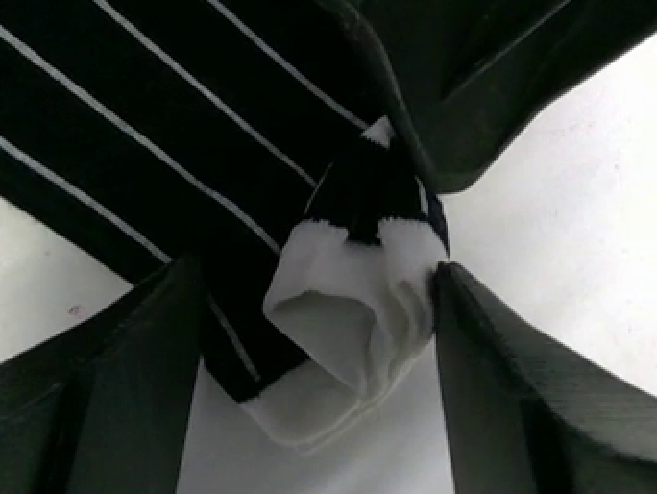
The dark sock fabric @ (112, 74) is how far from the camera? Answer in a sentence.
I'd estimate 15.1 centimeters.
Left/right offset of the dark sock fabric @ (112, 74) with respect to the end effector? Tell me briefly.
Approximately 4.2 centimeters left.
